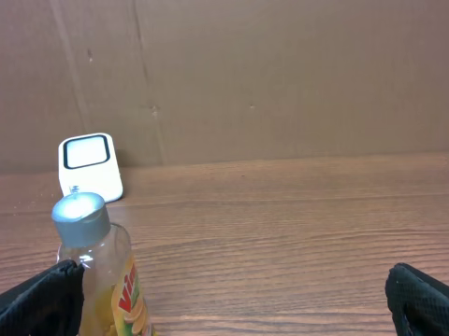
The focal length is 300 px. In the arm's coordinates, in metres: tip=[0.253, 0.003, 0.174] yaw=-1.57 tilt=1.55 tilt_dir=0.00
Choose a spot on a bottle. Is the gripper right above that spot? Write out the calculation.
Bottle: at (96, 241)
Spot straight below the gripper: below the picture
Gap right in the picture ≈ -0.094 m
Gap up in the picture ≈ 0.079 m
Picture right, in the arm's axes = (cos(yaw), sin(yaw)) = (cos(-1.57), sin(-1.57)) = (0.001, -1.000)
Picture up, in the arm's axes = (-sin(yaw), cos(yaw)) = (1.000, 0.001)
Move = gap right · picture right + gap up · picture up = -0.094 · (0.001, -1.000) + 0.079 · (1.000, 0.001) = (0.079, 0.094) m
Goal = tip + move = (0.253, 0.003) + (0.079, 0.094) = (0.332, 0.097) m
Distance to move = √(0.079² + 0.094²) = 0.123 m
Lined up (within 0.02 m)? 0.123 ≥ 0.02, so no
